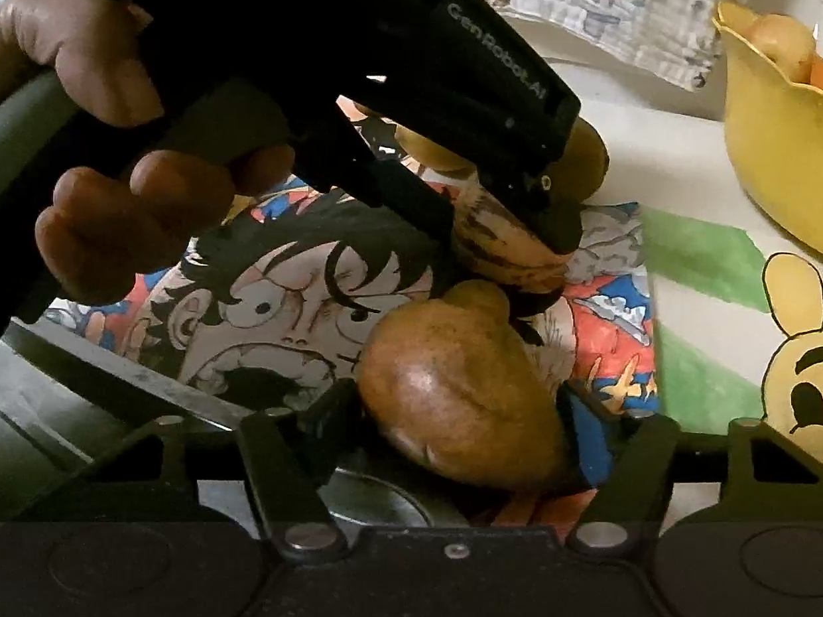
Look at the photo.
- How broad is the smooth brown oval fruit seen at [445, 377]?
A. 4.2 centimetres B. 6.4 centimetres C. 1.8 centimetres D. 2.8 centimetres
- A. 4.2 centimetres
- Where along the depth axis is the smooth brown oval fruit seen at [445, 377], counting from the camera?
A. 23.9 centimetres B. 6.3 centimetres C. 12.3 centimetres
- C. 12.3 centimetres
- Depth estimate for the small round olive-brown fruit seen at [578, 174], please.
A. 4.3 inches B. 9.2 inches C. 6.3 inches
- B. 9.2 inches
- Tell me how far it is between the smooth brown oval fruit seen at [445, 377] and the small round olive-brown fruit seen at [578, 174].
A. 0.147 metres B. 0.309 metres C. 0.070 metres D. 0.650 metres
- A. 0.147 metres
